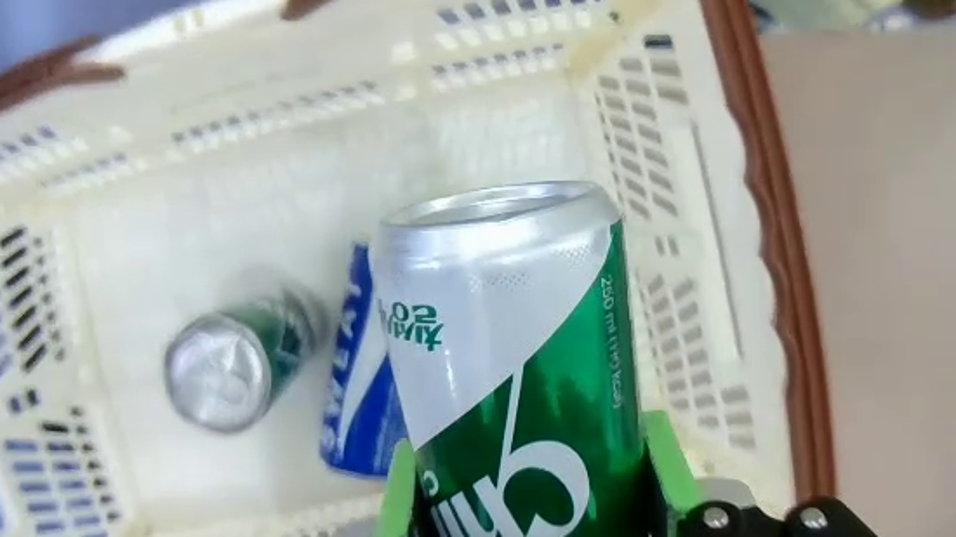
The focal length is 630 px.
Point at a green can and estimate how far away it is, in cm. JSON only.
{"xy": [499, 282], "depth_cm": 10.5}
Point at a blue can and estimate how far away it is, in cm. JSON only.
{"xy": [364, 421], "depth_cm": 34.1}
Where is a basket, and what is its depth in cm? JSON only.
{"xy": [623, 79], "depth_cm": 31.5}
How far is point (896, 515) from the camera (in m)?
0.475
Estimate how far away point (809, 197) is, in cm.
43.3
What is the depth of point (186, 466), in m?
0.368
